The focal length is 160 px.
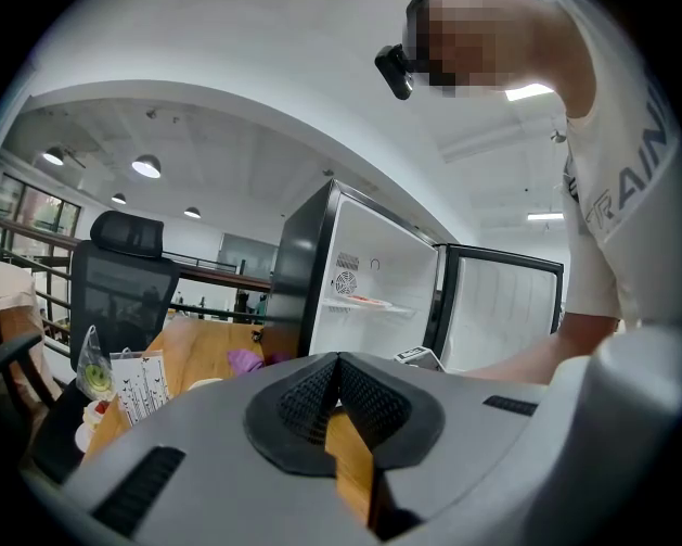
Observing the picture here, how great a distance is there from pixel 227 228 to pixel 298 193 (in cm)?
246.8

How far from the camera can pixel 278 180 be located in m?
3.043

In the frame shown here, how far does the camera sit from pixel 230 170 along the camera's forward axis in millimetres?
2718

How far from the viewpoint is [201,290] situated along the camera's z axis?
362.0 centimetres

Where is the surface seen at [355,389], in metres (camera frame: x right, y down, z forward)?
(0.009, 0.069, 0.086)

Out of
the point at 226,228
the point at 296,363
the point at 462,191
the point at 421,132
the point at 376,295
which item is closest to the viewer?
the point at 296,363

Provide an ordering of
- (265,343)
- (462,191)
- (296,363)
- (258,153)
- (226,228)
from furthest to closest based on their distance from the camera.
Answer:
(226,228) > (462,191) > (258,153) > (265,343) > (296,363)

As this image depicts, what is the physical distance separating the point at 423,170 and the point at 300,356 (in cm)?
253.2

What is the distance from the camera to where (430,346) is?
430 mm

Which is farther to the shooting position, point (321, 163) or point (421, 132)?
point (321, 163)

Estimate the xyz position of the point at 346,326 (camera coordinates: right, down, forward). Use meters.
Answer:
(0.019, 0.186, 0.555)

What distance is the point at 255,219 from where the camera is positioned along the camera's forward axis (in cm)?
442.3

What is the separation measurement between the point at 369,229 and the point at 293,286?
22.2 centimetres

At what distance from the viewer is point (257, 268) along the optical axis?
513.2cm

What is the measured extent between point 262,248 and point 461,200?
222.38 inches

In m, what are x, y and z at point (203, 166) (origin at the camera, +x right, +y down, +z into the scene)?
(-2.921, -2.276, 2.484)

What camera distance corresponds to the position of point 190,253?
4.001 m

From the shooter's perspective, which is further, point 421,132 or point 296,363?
point 421,132

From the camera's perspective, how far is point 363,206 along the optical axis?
0.982 feet

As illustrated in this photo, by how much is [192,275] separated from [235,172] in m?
3.314

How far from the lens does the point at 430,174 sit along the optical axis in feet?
6.572

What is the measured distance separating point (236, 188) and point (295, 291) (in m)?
4.461

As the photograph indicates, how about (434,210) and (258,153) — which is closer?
(434,210)
